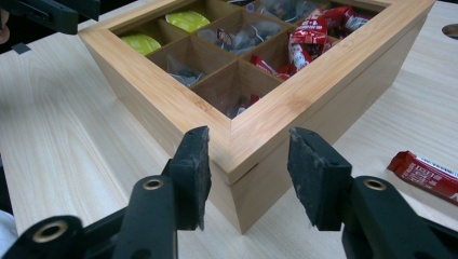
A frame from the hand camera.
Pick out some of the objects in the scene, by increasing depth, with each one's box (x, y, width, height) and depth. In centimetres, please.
1. wooden compartment box: [80, 0, 353, 233]; 16.0 cm
2. red candy wrapper: [388, 151, 70, 54]; 16.2 cm
3. red snack bar: [288, 42, 24, 34]; 17.9 cm
4. red snack bar: [291, 15, 36, 29]; 18.8 cm
5. red snack bar: [323, 37, 17, 17]; 18.9 cm
6. red snack bar: [250, 55, 27, 19]; 19.3 cm
7. red snack bar: [250, 94, 10, 11]; 19.7 cm
8. red snack bar: [323, 6, 26, 23]; 22.1 cm
9. red snack bar: [342, 8, 29, 24]; 22.1 cm
10. red snack bar: [277, 63, 17, 17]; 22.3 cm
11. clear plastic packet: [166, 55, 38, 32]; 22.8 cm

